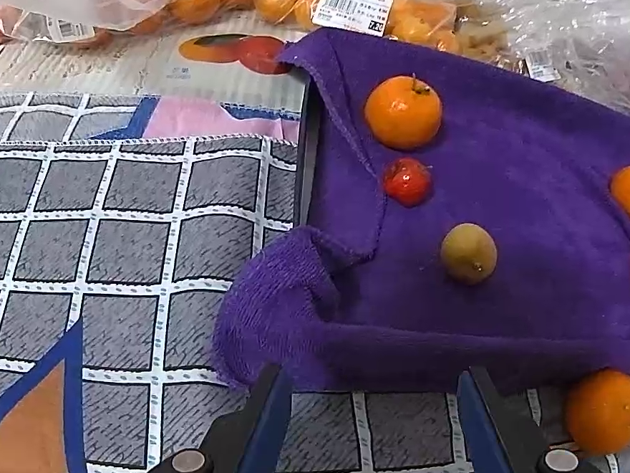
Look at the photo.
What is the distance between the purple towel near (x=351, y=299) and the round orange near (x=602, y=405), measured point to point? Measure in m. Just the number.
0.123
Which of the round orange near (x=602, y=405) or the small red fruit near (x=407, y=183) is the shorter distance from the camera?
round orange
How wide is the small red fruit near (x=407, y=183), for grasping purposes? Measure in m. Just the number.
0.025
